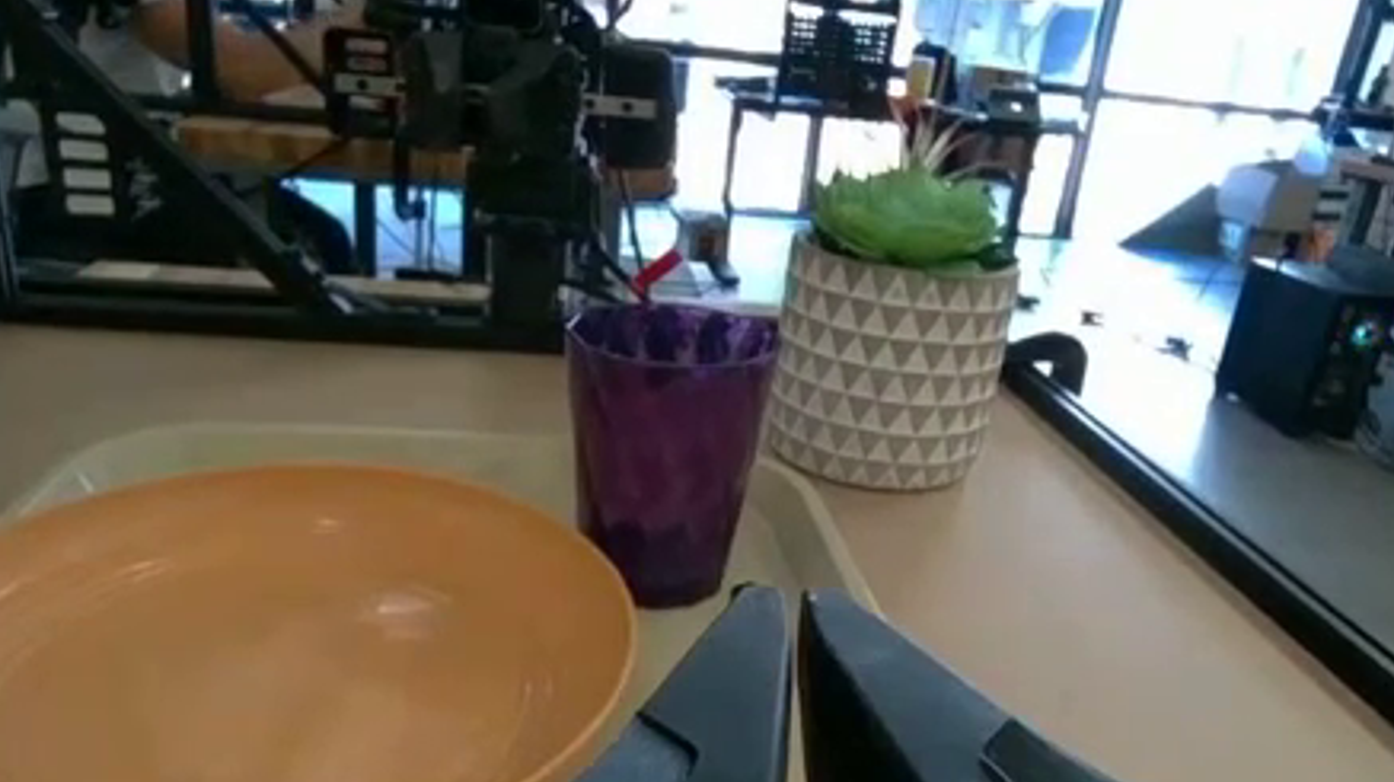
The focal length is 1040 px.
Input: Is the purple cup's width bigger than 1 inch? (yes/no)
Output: yes
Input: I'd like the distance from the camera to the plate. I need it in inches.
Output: 15.5
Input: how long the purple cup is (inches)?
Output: 5.2
